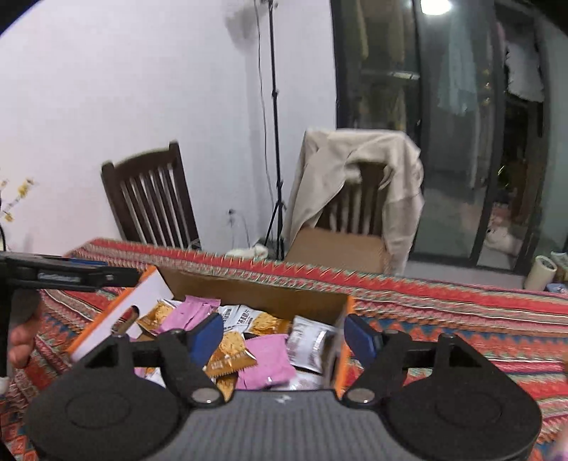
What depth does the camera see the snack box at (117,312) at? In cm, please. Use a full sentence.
Seen from the camera, the snack box at (117,312) lies at a depth of 32.8 centimeters.
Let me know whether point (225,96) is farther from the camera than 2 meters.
no
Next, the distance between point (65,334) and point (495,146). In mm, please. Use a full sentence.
A straight line from point (65,334) to point (495,146) would be 2239 millimeters long.
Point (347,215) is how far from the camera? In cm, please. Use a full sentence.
Along the camera's viewing axis, point (347,215) is 112.4 centimeters out.
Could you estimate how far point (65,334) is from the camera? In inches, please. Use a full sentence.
The z-distance from the camera to point (65,334) is 13.7 inches.
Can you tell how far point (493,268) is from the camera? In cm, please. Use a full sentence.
Point (493,268) appears at a camera distance of 163.3 centimeters.
